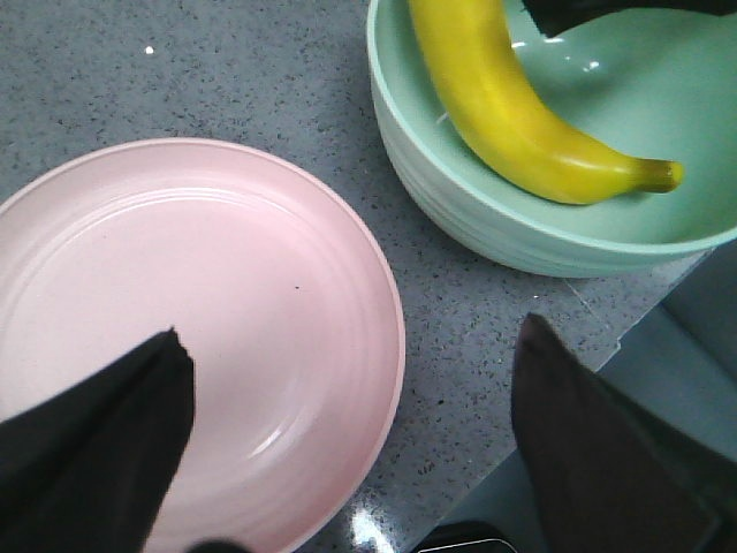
The camera sees the bowl at column 461, row 220 at a depth of 22 cm.
The vector from the bowl at column 461, row 220 to the banana at column 507, row 104 has a length of 8 cm.
Relative to the camera, the spot at column 352, row 461 sits at a depth of 23 cm.
Along the camera's viewing axis, the spot at column 504, row 25 is 26 cm out.
